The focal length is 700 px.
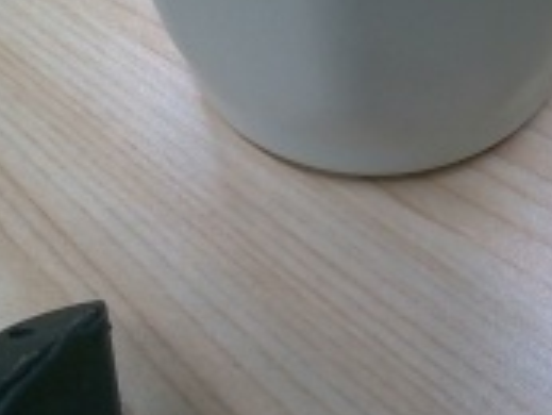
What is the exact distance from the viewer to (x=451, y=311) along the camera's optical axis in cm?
10.1

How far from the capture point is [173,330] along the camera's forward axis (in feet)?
0.35

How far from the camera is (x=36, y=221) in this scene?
0.12 metres

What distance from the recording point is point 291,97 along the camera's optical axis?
100mm

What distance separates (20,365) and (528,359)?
0.216 ft

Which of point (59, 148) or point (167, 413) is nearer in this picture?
point (167, 413)

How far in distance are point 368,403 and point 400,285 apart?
1.9 cm

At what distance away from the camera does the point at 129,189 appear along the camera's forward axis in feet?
0.40

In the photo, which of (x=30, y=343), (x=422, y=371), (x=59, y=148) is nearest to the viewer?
(x=30, y=343)

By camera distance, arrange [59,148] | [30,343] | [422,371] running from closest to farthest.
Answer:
1. [30,343]
2. [422,371]
3. [59,148]

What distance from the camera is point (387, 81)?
3.65 inches

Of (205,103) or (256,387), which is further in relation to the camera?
(205,103)

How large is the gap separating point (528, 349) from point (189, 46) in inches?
2.61

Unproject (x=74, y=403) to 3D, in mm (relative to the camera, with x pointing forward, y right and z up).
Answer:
(73, -20, -20)

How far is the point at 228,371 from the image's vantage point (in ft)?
0.33

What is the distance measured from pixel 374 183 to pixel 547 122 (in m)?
0.03

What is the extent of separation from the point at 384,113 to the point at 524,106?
2.7 cm

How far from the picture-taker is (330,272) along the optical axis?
107mm

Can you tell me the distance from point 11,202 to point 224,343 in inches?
1.77

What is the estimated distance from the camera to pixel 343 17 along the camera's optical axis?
83 millimetres

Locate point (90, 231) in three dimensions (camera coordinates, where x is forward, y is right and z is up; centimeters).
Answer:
(11.8, -2.9, -0.4)

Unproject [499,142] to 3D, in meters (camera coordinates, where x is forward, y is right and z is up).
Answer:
(0.115, 0.038, 0.011)
